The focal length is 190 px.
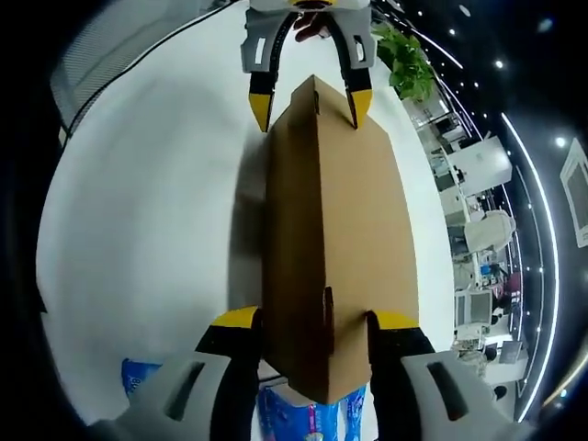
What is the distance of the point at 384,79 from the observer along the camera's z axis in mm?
564

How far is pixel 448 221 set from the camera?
253.8 centimetres

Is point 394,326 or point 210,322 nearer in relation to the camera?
point 394,326

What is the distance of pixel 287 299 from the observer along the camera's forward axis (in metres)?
0.130

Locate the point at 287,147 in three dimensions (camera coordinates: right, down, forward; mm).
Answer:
(-21, -75, 177)

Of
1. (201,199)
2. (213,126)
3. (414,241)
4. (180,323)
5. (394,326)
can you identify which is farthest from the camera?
(414,241)

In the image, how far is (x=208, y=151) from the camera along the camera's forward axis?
17.5cm

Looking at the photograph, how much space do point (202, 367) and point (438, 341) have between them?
0.720 metres

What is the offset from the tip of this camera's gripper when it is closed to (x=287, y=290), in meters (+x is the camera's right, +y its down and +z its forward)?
(-0.026, -0.008, 0.004)

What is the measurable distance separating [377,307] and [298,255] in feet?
0.221

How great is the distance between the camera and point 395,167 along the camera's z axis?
20.9cm

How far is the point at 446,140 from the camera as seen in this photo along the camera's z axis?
4.626 m

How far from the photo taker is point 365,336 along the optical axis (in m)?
0.108

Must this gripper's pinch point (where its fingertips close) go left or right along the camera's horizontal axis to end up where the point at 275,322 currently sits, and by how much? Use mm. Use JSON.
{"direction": "left", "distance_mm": 38}

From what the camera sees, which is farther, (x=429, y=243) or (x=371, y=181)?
(x=429, y=243)

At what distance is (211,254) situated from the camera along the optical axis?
0.155m

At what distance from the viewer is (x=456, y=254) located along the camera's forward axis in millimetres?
2102

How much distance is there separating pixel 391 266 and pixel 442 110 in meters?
7.207

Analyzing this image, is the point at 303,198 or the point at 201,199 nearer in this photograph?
the point at 303,198

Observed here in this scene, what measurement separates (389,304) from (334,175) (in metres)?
0.106

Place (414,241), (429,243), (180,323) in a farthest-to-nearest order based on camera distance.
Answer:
(429,243), (414,241), (180,323)

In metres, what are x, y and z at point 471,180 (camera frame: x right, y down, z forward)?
(4.459, -1.200, 3.786)

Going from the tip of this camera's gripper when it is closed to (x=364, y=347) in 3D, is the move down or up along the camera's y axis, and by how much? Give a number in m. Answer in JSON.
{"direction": "down", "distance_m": 0.026}

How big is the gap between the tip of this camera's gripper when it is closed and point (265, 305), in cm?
6.4

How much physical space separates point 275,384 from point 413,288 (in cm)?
17.2

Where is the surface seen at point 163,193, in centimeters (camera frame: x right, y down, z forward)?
(-13.0, -2.8, 13.8)

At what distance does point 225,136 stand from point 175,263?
0.482ft
